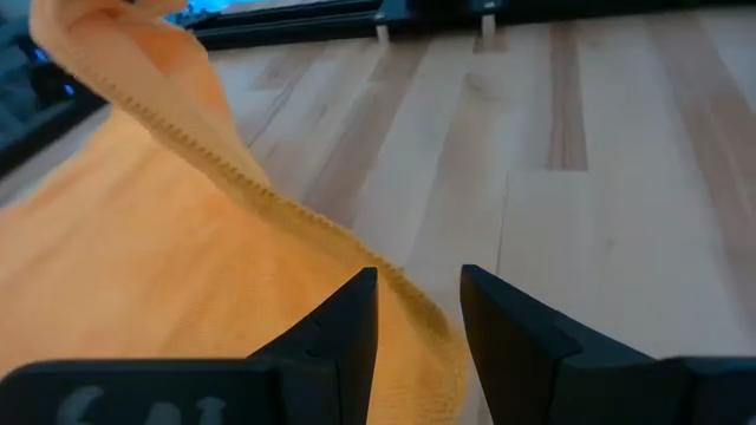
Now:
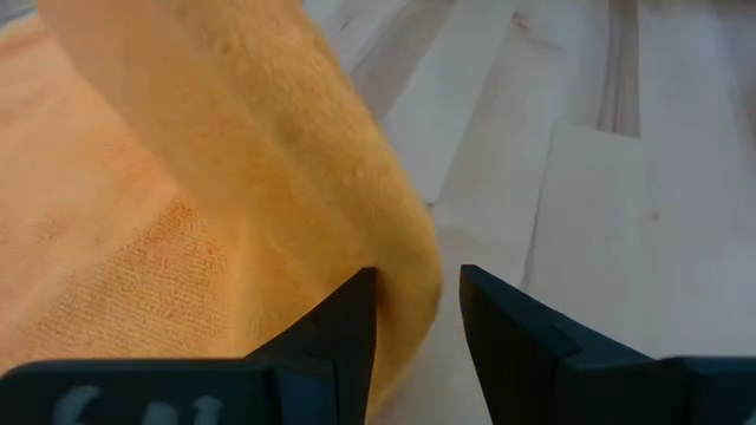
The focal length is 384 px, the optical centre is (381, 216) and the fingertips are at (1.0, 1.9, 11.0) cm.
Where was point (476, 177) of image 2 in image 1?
[441, 233]
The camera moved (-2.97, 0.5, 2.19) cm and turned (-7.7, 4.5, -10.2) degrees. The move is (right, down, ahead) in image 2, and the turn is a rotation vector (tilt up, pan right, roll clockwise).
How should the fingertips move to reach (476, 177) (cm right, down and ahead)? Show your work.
In image 1: (441, 233)
Lens distortion: small
Corrected for the turn = (441, 233) rotated by (7.7, -4.5, 10.2) degrees = (411, 189)
Parallax in x = 411 - 476 = -65 px
Pixels from centre = 411 - 381 = 30 px
Depth = (focal length × move right - pixels from centre × move ahead) / parallax = (384 × (-2.97) - 30 × 2.19) / (-65) = (-1140.48 - 65.7) / (-65) = -1206.18 / (-65) = 18.6 cm
Right of the camera = (x - centre x) × depth / focal length = (476 - 381) × 18.6 / 384 = 4.6 cm
Down from the camera = (y - centre y) × depth / focal length = (177 - 216) × 18.6 / 384 = -1.9 cm
From the fingertips = (right, down, depth) - fingertips = (4.6, -1.9, 18.6) - (1.0, 1.9, 11.0) = (3.6, -3.8, 7.6) cm
If I closed now, would that point be between the fingertips? no
